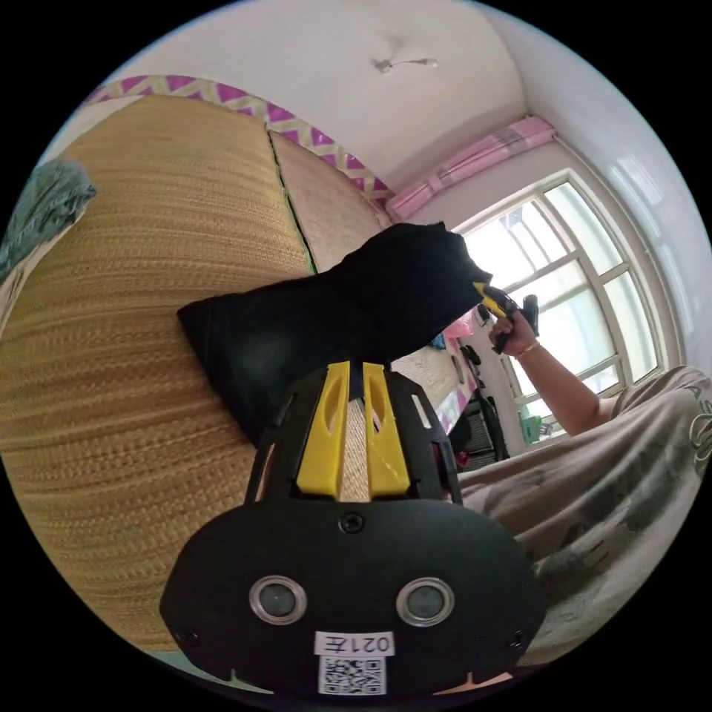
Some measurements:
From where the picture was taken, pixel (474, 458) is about 138.5 centimetres away.
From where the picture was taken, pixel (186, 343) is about 21.5 centimetres away.
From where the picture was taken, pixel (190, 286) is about 23.9 centimetres away.
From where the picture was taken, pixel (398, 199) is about 153.0 centimetres away.
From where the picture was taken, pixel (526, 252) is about 131.6 centimetres away.
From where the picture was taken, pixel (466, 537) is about 4.0 centimetres away.
